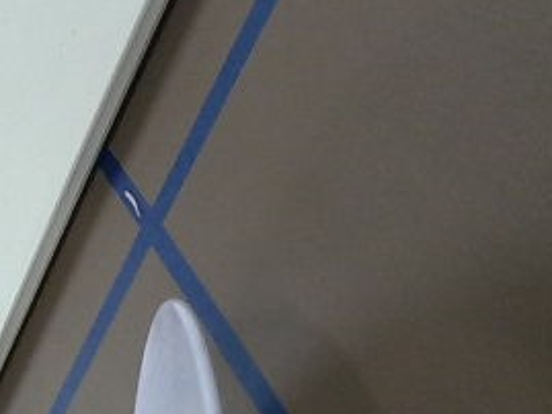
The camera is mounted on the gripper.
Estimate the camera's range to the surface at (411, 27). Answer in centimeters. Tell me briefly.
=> The surface at (411, 27) is at a depth of 28.0 cm.
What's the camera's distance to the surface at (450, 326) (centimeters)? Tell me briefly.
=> Relative to the camera, the surface at (450, 326) sits at a depth of 25.8 cm.
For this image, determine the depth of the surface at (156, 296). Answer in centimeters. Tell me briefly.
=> The surface at (156, 296) sits 35.9 cm from the camera.
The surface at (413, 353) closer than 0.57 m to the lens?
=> yes
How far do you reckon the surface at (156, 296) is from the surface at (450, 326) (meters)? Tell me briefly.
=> distance from the surface at (156, 296) to the surface at (450, 326) is roughly 0.136 m
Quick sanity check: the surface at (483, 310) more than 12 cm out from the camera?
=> yes
